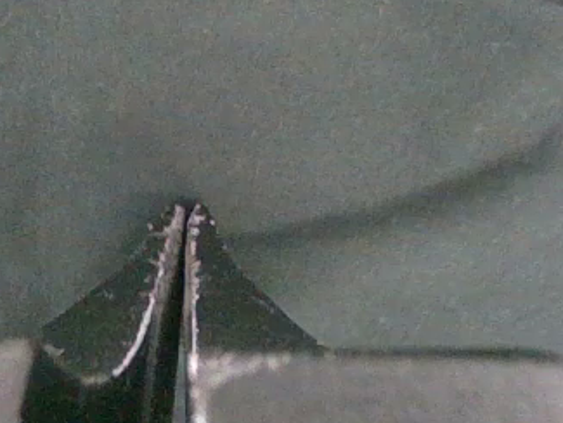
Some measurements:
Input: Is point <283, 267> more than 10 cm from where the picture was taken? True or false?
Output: true
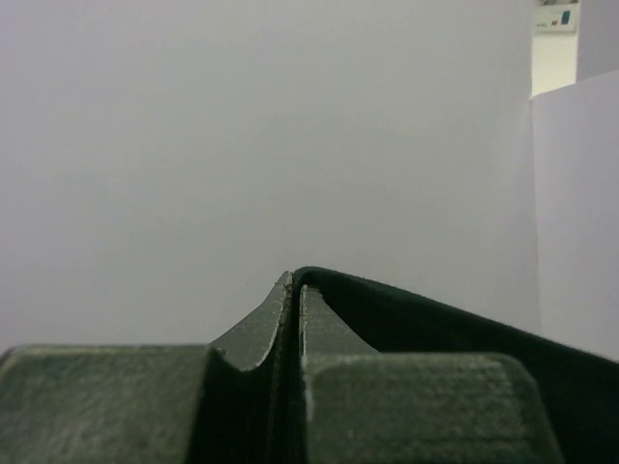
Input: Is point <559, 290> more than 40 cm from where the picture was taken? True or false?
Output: true
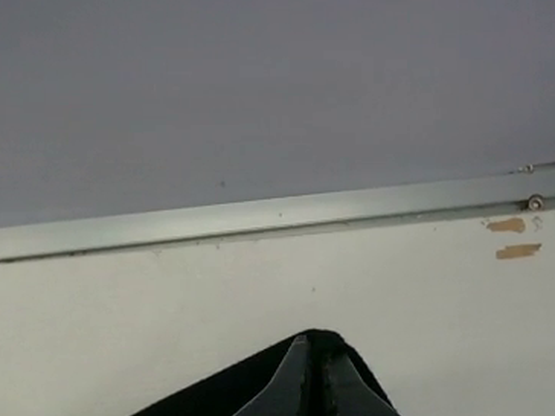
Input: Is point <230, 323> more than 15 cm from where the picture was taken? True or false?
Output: true
